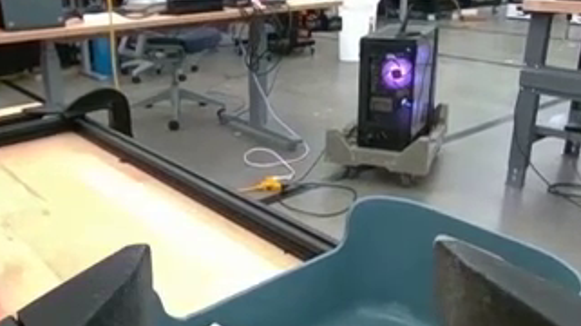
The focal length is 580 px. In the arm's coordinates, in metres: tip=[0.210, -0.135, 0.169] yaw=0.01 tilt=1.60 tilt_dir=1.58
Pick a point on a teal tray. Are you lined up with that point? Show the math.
Teal tray: pixel (375, 267)
Spot straight below the gripper: below the image
Offset right in the image ≈ 0.078 m
Offset up in the image ≈ 0.243 m
Image right, in the arm's axes = (cos(yaw), sin(yaw)) = (cos(0.01), sin(0.01)) = (1.000, 0.010)
Image up, in the arm's axes = (-sin(yaw), cos(yaw)) = (-0.010, 1.000)
Move = offset right · image right + offset up · image up = 0.078 · (1.000, 0.010) + 0.243 · (-0.010, 1.000) = (0.076, 0.244) m
New position = tip + move = (0.210, -0.135) + (0.076, 0.244) = (0.286, 0.109) m
Distance to move = √(0.076² + 0.244²) = 0.256 m
Lined up (within 0.02 m)? 0.256 ≥ 0.02, so no
